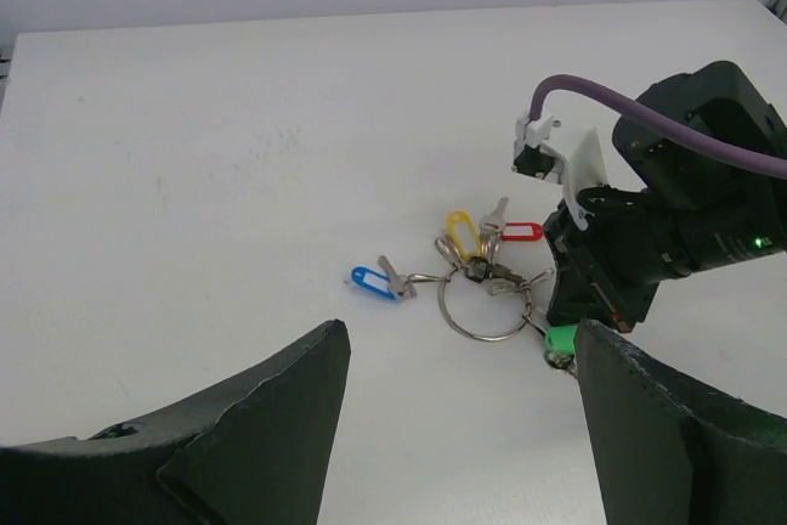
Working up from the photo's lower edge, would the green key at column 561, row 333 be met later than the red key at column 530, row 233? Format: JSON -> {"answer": "no"}
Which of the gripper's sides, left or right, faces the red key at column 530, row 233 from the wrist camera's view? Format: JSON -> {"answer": "right"}
